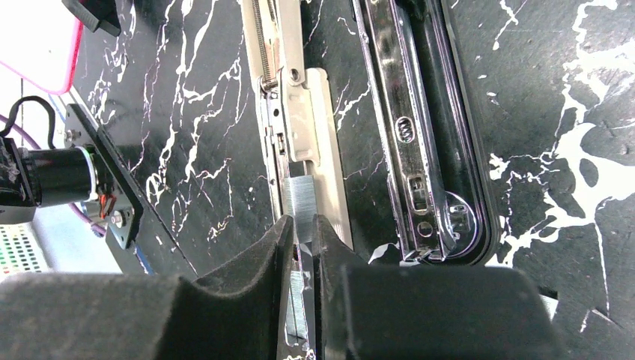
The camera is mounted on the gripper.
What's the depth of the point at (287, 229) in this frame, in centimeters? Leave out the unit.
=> 12.9
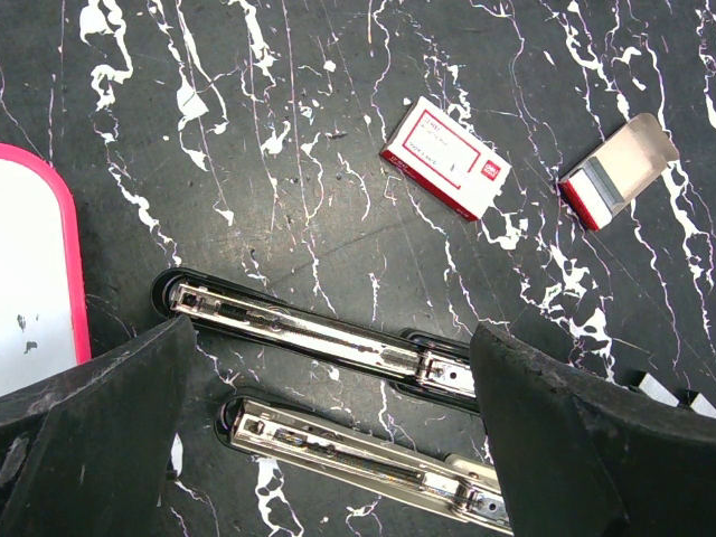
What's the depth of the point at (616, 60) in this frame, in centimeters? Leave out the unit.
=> 32.4
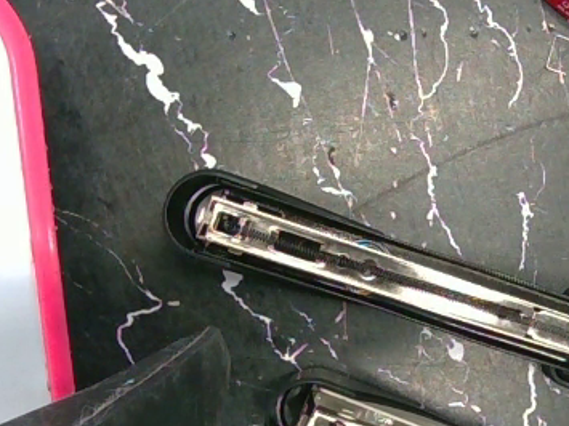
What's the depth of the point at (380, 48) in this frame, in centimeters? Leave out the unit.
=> 23.5
